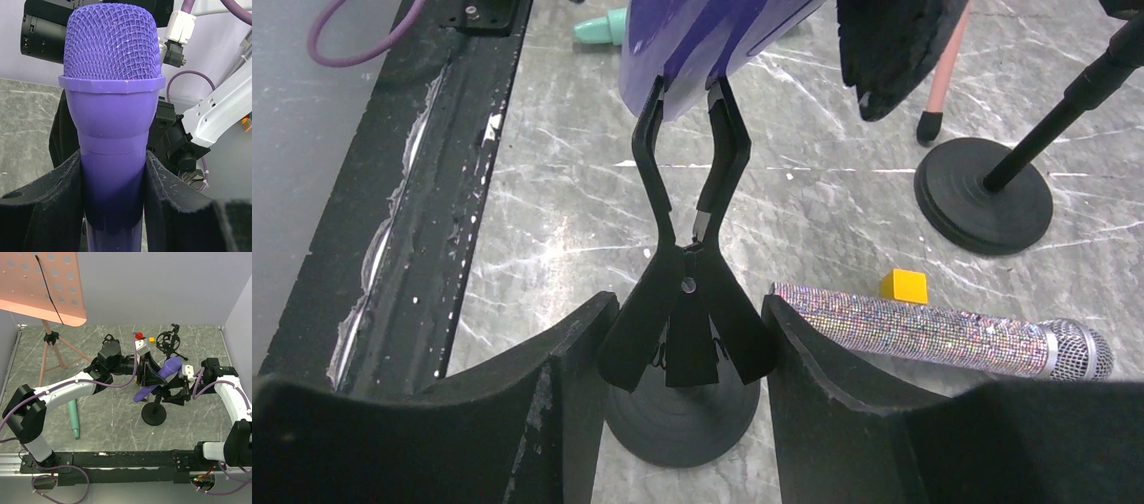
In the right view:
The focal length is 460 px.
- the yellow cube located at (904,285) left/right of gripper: right
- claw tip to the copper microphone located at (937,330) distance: 22.5 centimeters
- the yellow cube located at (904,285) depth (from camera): 33.2 centimeters
